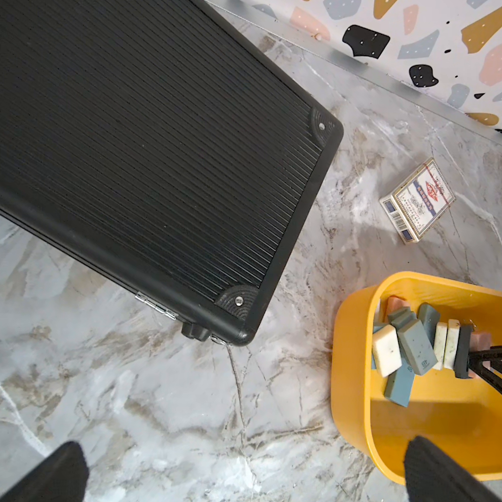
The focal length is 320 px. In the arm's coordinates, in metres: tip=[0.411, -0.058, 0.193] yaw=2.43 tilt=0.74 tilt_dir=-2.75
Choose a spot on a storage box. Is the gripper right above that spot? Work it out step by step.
Storage box: pixel (349, 387)
Going straight down, the gripper lands at: (162, 380)
Error right in the image ~ 0.147 m
Error up in the image ~ -0.008 m
Image right, in the arm's axes = (cos(yaw), sin(yaw)) = (cos(2.43), sin(2.43)) = (-0.757, 0.653)
Image up, in the arm's axes = (-sin(yaw), cos(yaw)) = (-0.653, -0.757)
Move = error right * image right + error up * image up = 0.147 * (-0.757, 0.653) + (-0.008) * (-0.653, -0.757) = (-0.106, 0.102) m
New position = tip + move = (0.411, -0.058) + (-0.106, 0.102) = (0.305, 0.044) m
Length of the move = sqrt((-0.106)**2 + 0.102**2) = 0.147 m
Lined up (within 0.02 m)? 0.147 >= 0.02, so no
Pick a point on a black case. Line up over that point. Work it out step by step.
Black case: pixel (70, 139)
Going straight down, the gripper lands at: (162, 380)
Error right in the image ~ -0.071 m
Error up in the image ~ 0.146 m
Image right, in the arm's axes = (cos(yaw), sin(yaw)) = (cos(2.43), sin(2.43)) = (-0.757, 0.653)
Image up, in the arm's axes = (-sin(yaw), cos(yaw)) = (-0.653, -0.757)
Move = error right * image right + error up * image up = -0.071 * (-0.757, 0.653) + 0.146 * (-0.653, -0.757) = (-0.042, -0.157) m
New position = tip + move = (0.411, -0.058) + (-0.042, -0.157) = (0.369, -0.215) m
Length of the move = sqrt((-0.042)**2 + (-0.157)**2) = 0.163 m
Lined up to begin with (within 0.02 m)? 0.163 >= 0.02, so no
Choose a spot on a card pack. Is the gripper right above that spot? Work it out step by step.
Card pack: pixel (418, 201)
Going straight down, the gripper lands at: (162, 380)
Error right in the image ~ 0.273 m
Error up in the image ~ 0.171 m
Image right, in the arm's axes = (cos(yaw), sin(yaw)) = (cos(2.43), sin(2.43)) = (-0.757, 0.653)
Image up, in the arm's axes = (-sin(yaw), cos(yaw)) = (-0.653, -0.757)
Move = error right * image right + error up * image up = 0.273 * (-0.757, 0.653) + 0.171 * (-0.653, -0.757) = (-0.318, 0.049) m
New position = tip + move = (0.411, -0.058) + (-0.318, 0.049) = (0.093, -0.009) m
Length of the move = sqrt((-0.318)**2 + 0.049**2) = 0.322 m
Lined up (within 0.02 m)? 0.322 >= 0.02, so no
